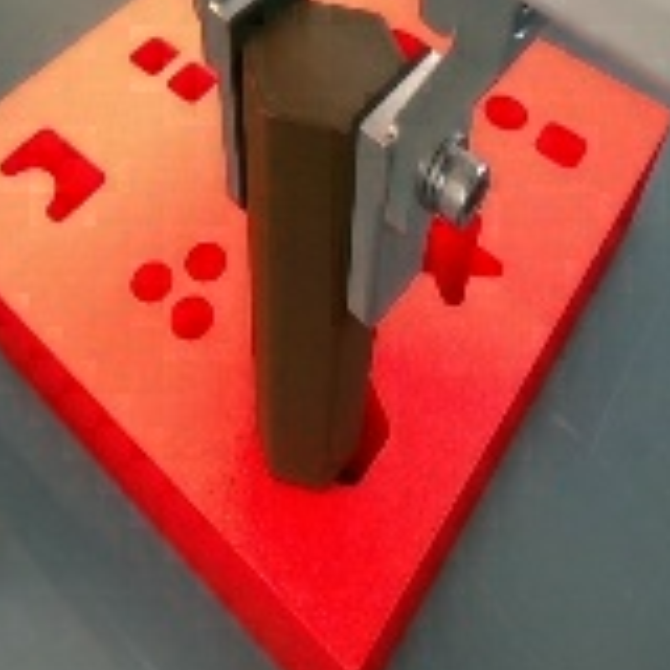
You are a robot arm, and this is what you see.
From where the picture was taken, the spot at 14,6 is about 39.3 centimetres away.
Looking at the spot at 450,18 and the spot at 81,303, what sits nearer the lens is the spot at 450,18.
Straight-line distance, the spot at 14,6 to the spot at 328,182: 35.7 centimetres.
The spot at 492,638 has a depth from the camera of 22.5 centimetres.
